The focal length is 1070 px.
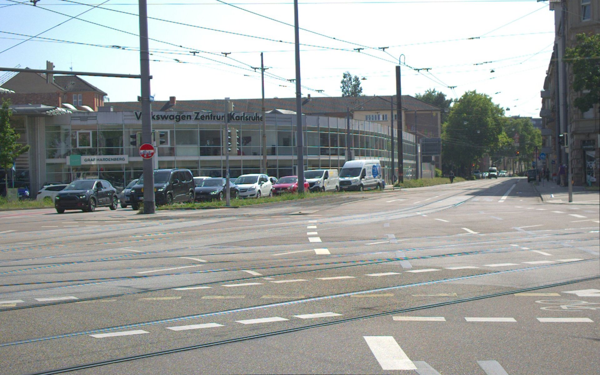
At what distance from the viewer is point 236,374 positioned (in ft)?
25.5

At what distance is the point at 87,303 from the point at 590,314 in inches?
218

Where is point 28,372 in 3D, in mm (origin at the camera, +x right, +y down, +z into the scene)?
(-1976, 1377, 7857)

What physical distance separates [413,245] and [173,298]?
9208mm

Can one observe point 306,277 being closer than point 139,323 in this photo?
No

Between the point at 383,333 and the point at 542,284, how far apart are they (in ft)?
14.1

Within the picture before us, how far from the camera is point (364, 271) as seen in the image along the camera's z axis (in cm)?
1545

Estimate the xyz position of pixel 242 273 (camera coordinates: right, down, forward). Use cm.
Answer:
(-79, 128, 1539)

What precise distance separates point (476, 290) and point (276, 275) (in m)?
3.38

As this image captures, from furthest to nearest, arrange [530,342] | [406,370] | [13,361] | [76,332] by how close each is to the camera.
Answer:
[76,332] > [530,342] > [13,361] > [406,370]

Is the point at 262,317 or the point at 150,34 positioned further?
the point at 150,34

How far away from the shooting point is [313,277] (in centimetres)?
1475

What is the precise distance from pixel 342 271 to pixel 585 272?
3424mm

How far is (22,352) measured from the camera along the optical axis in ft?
28.6

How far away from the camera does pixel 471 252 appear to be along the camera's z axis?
1874 centimetres

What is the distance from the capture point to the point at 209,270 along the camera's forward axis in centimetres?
1644

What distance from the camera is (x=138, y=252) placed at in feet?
67.0

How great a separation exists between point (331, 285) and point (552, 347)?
5.13 meters

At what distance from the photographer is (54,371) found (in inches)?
308

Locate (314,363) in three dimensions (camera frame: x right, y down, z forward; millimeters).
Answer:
(126, 1371, 8193)

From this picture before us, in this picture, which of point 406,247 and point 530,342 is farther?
point 406,247

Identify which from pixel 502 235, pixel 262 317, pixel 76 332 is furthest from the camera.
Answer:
pixel 502 235

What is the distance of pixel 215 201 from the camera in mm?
50649
